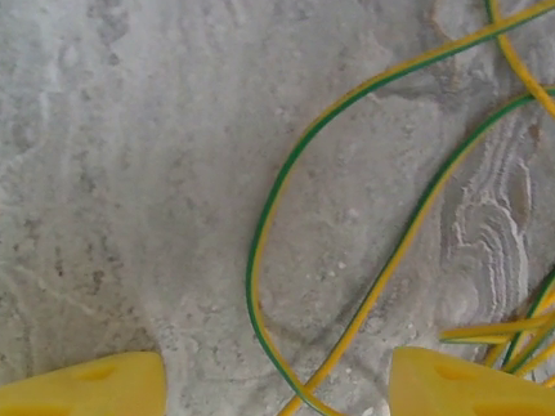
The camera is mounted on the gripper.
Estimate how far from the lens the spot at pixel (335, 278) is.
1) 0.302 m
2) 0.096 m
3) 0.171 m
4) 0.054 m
2
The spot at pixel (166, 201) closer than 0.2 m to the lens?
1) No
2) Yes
2
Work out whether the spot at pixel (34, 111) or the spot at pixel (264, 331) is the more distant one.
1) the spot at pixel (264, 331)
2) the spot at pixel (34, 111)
1
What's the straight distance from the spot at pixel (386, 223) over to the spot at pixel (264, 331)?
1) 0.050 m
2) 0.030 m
2
